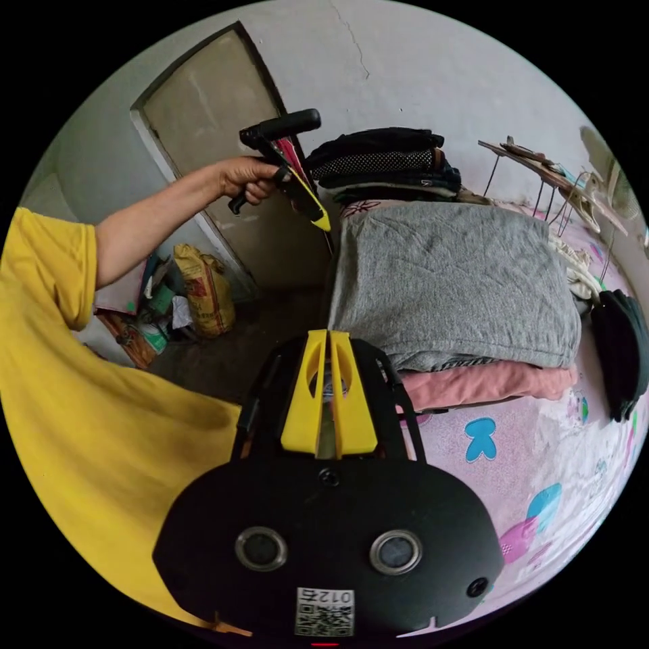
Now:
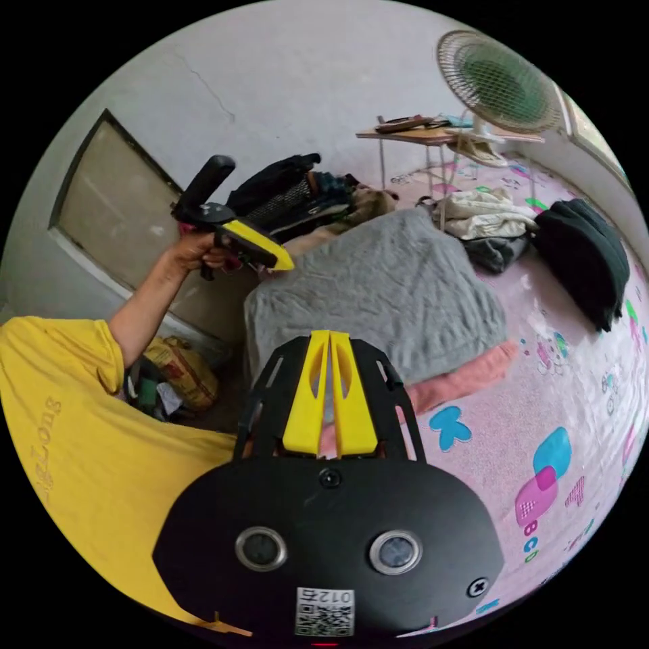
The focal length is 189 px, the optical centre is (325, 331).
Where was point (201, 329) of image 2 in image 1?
[240, 260]
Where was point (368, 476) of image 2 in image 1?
on the gripper
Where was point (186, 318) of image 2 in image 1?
[231, 243]
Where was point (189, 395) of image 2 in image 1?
[202, 317]
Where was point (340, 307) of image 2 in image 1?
[465, 258]
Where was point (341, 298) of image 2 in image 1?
[467, 252]
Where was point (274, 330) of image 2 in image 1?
[385, 250]
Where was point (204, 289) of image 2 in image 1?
[261, 221]
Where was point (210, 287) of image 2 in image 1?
[270, 221]
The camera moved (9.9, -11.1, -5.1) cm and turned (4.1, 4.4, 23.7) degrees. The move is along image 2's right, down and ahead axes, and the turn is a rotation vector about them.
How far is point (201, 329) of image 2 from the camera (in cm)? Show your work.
In image 1: (240, 260)
Lens distortion: too large to triangulate
Estimated depth ≈ 128.6 cm
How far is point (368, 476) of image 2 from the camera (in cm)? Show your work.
In image 1: it moves with the camera, so can't triangulate
Estimated depth ≈ 4.4 cm
